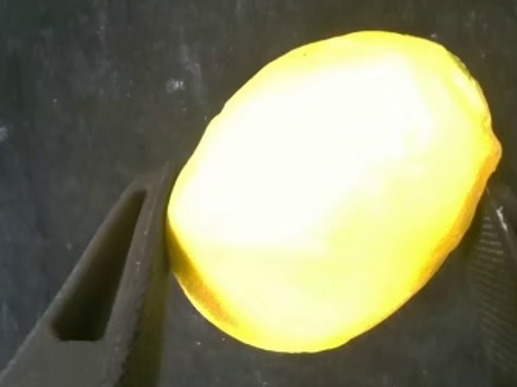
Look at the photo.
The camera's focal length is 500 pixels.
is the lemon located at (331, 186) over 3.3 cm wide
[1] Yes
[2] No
[1]
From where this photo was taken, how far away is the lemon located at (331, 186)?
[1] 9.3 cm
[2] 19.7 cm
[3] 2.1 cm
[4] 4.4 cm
[1]
